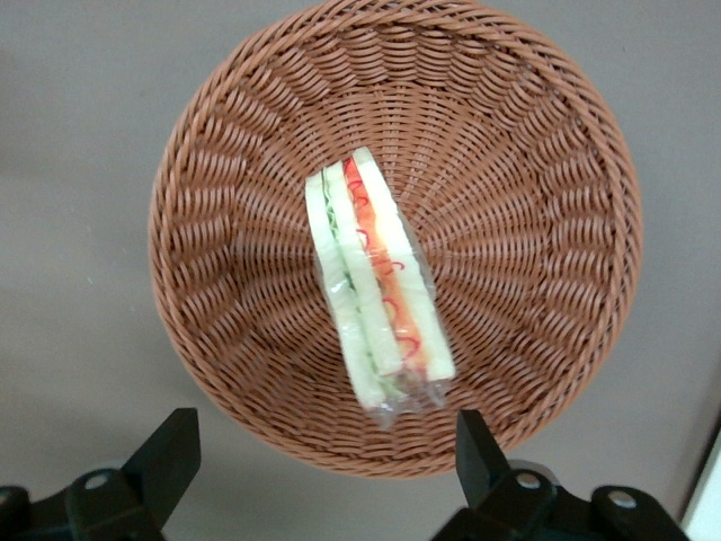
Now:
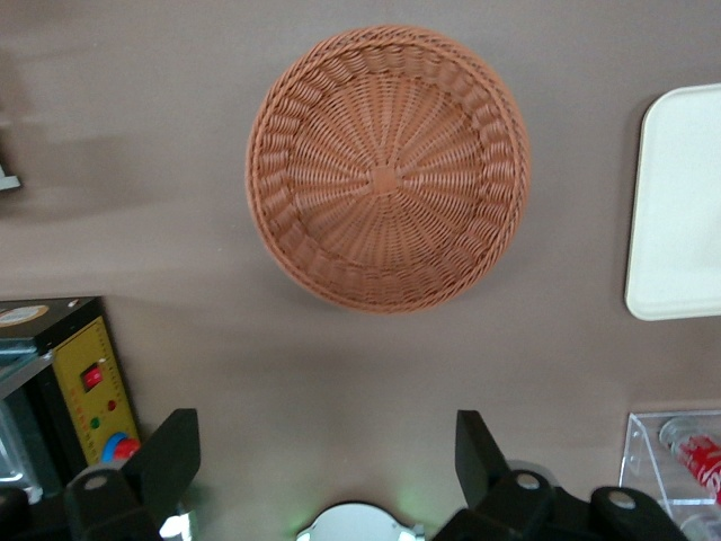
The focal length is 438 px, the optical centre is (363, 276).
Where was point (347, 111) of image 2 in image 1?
[363, 127]
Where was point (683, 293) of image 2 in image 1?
out of view
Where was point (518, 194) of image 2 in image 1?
[601, 343]
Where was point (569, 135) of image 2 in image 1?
[673, 270]
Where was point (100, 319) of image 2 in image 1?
out of view
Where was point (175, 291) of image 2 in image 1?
out of view
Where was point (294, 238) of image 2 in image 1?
[213, 302]
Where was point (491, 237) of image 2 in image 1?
[534, 395]
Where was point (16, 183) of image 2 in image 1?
out of view
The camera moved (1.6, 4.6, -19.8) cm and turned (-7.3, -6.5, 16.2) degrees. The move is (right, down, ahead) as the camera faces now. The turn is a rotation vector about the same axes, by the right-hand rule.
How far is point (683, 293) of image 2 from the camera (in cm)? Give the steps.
In image 1: out of view, so can't triangulate
Estimated depth ≈ 53.4 cm
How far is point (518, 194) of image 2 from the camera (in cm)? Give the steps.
In image 1: (601, 343)
Lens distortion: small
With the camera's turn undone = (601, 343) rotated by (7.3, 6.5, -16.2) degrees = (671, 209)
Parallax in x = 671 − 518 = 153 px
Pixels from centre = 671 − 363 = 308 px
Depth = (focal length × move right − pixels from centre × move ahead) ÷ parallax = (438 × 1.6 − 308 × (-19.8)) ÷ 153 = (700.8 − (-6098.4)) ÷ 153 = 6799.2 ÷ 153 = 44.4 cm
